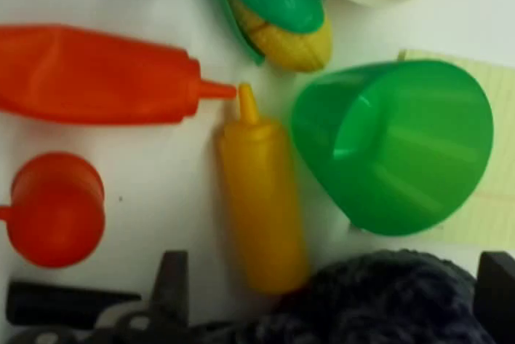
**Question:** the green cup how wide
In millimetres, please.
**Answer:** 82

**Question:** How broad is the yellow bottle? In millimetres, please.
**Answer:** 36

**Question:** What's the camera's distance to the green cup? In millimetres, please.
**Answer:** 256

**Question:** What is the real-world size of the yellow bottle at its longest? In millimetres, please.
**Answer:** 113

